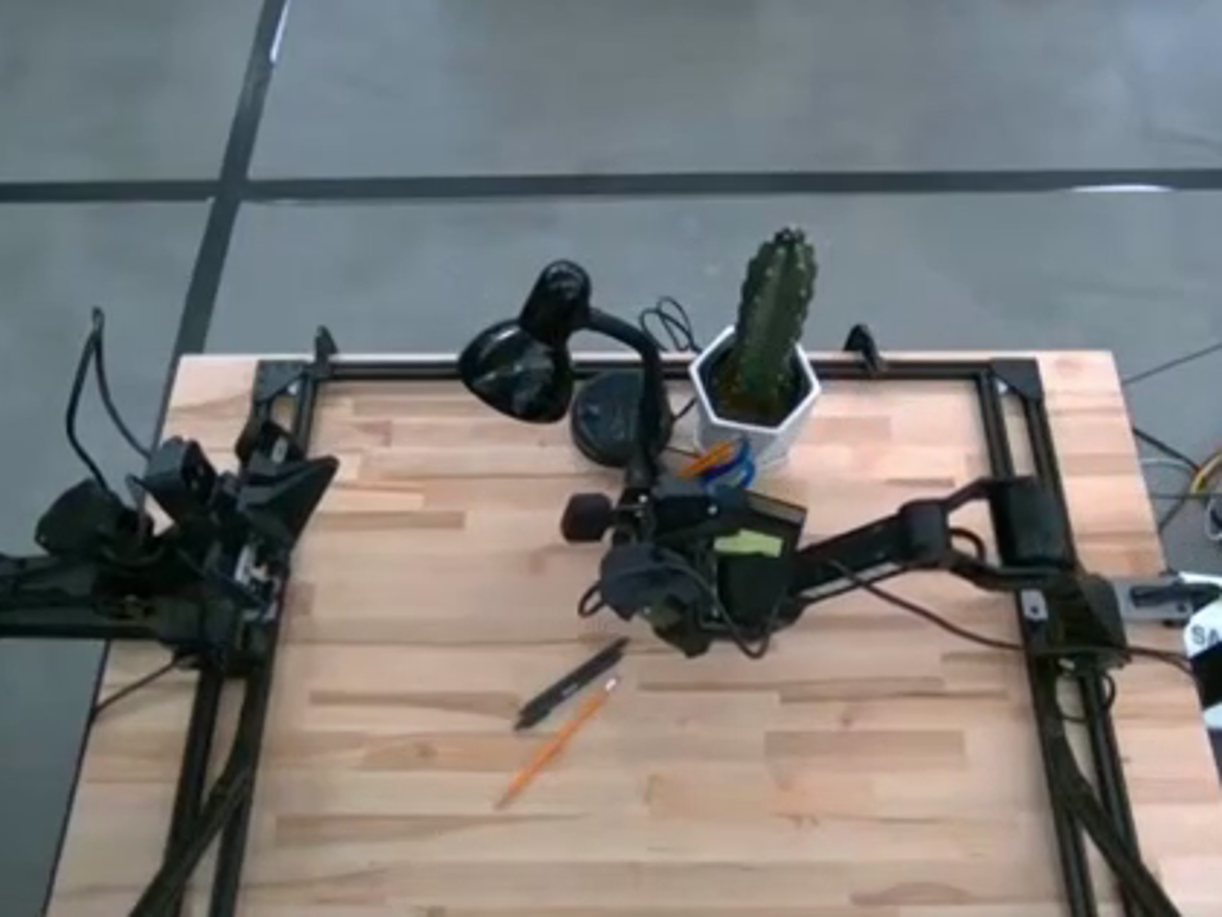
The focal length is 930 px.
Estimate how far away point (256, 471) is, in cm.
75.0
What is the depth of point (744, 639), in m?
0.827
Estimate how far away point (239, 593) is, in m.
0.691
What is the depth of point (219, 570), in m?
0.680
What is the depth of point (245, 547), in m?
0.732
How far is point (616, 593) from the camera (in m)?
0.791
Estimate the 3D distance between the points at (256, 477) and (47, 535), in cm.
16.2
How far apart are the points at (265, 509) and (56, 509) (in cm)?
16.4
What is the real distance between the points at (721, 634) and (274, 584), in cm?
37.7
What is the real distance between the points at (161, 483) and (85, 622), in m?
0.290
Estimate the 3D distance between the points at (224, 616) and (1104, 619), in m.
0.856
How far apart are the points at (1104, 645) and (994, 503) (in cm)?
27.7
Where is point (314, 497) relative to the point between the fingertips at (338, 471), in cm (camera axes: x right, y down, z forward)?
-2.0, 2.1, 0.3
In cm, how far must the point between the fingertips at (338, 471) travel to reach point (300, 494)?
3.5
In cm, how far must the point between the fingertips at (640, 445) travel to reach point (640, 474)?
4.7
